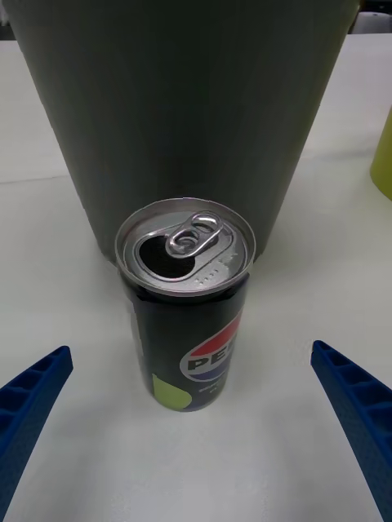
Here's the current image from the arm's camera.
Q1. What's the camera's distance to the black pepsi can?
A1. Close to 11.6 centimetres.

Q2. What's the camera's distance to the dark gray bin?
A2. The dark gray bin sits about 13.8 centimetres away.

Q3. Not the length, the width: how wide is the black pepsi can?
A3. Looks like 4.6 centimetres.

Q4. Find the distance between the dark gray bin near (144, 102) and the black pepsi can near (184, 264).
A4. Estimated: 7.6 centimetres.

